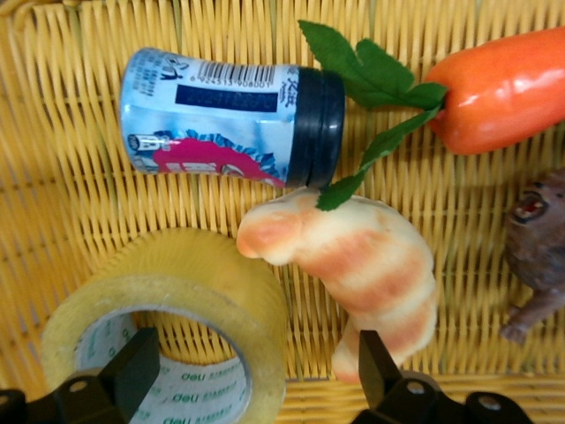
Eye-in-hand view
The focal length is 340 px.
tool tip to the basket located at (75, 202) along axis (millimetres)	27
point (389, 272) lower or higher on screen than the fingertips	higher
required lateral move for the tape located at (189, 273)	left
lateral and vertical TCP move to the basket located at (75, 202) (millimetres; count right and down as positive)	(-102, -63)
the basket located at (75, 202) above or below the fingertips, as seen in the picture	above
